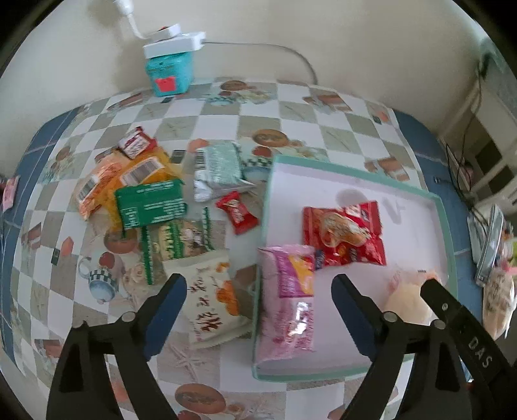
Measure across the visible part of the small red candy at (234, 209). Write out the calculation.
Real size ~ 4.4 cm
Edges: (225, 195), (249, 230)
Size in the image = sqrt((249 - 225)**2 + (230 - 195)**2) = 42 px
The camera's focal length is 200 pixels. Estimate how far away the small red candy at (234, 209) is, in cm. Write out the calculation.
Distance from the camera = focal length * real size / size in the image = 200 * 4.4 / 42 = 21.0 cm
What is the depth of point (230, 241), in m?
0.205
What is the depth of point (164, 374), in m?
0.141
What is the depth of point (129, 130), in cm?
26.8
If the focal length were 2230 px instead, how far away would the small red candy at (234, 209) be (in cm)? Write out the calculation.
Distance from the camera = focal length * real size / size in the image = 2230 * 4.4 / 42 = 233.6 cm
